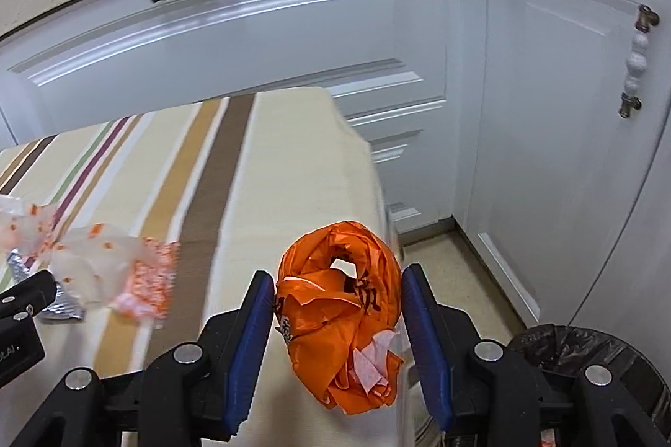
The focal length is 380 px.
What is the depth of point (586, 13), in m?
0.33
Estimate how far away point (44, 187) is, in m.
0.30
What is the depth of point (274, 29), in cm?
52.3
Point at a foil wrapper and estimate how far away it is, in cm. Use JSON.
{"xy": [67, 307], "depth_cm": 17.3}
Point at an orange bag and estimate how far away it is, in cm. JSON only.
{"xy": [336, 318], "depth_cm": 10.2}
